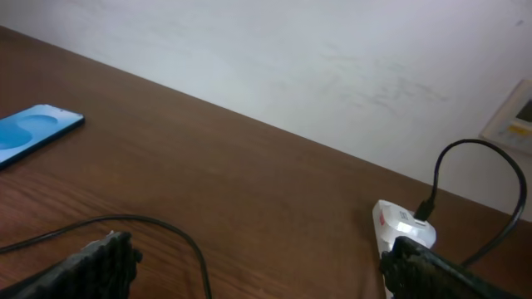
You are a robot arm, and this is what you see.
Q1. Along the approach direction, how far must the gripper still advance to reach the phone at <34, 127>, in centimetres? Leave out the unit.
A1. 27.9

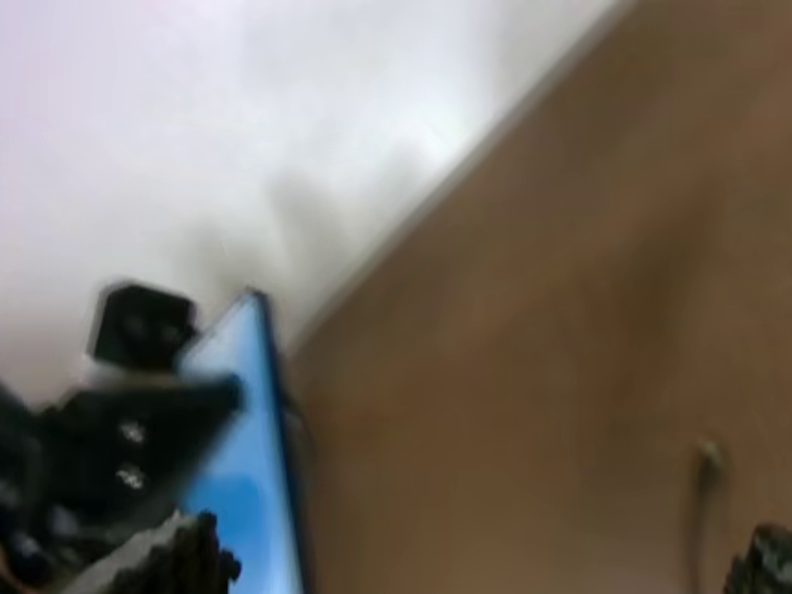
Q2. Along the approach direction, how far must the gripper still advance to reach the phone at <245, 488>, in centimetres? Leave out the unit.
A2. 10.2

